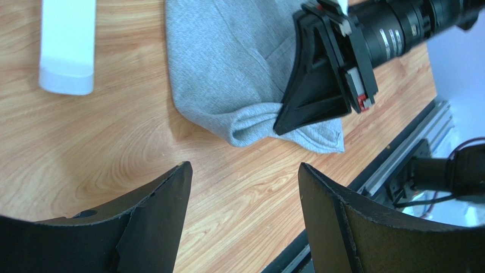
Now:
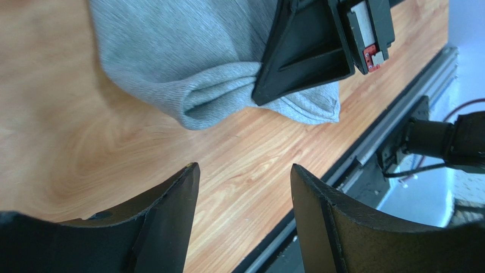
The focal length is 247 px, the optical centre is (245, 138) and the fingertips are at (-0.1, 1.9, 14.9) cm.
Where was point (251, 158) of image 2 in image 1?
[271, 170]
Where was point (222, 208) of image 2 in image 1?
[247, 211]
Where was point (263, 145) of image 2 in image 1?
[281, 161]
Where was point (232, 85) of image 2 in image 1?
[260, 118]
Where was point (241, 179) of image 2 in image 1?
[263, 188]
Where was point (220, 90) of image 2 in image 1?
[253, 121]
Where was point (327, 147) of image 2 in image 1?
[337, 172]
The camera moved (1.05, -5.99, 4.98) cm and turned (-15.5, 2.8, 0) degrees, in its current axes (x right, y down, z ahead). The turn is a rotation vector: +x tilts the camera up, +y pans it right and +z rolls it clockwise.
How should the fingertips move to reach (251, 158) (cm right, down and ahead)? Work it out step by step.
Match in image 1: (271, 170)
Lens distortion: small
With the camera's turn undone = (271, 170) rotated by (15.5, -2.8, 0) degrees = (259, 103)
Parallax in y = 103 - 158 = -55 px
Pixels from centre = 103 - 138 = -35 px
Depth = (focal length · move down - pixels from centre · move ahead) / parallax = (247 · (-5.99) - (-35) · 4.98) / (-55) = (-1479.53 - (-174.3)) / (-55) = -1305.23 / (-55) = 23.7 cm
Right of the camera = (x - centre x) · depth / focal length = (251 - 245) · 23.7 / 247 = 0.6 cm
Down from the camera = (y - centre y) · depth / focal length = (158 - 138) · 23.7 / 247 = 1.9 cm
Offset = (right, down, depth) - fingertips = (0.6, 1.9, 23.7) - (-0.1, 1.9, 14.9) = (0.7, 0.0, 8.8) cm
Between the fingers? no
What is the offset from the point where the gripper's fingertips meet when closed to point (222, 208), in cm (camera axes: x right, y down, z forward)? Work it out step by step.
Match in image 1: (247, 211)
Lens distortion: small
With the camera's turn undone = (247, 211) rotated by (15.5, -2.8, 0) degrees = (235, 142)
Parallax in y = 142 - 208 = -66 px
Pixels from centre = 142 - 138 = 4 px
Depth = (focal length · move down - pixels from centre · move ahead) / parallax = (247 · (-5.99) - 4 · 4.98) / (-66) = (-1479.53 - 19.92) / (-66) = -1499.45 / (-66) = 22.7 cm
Right of the camera = (x - centre x) · depth / focal length = (222 - 245) · 22.7 / 247 = -2.1 cm
Down from the camera = (y - centre y) · depth / focal length = (208 - 138) · 22.7 / 247 = 6.4 cm
Offset = (right, down, depth) - fingertips = (-2.1, 6.4, 22.7) - (-0.1, 1.9, 14.9) = (-2.0, 4.5, 7.8) cm
Between the fingers? no
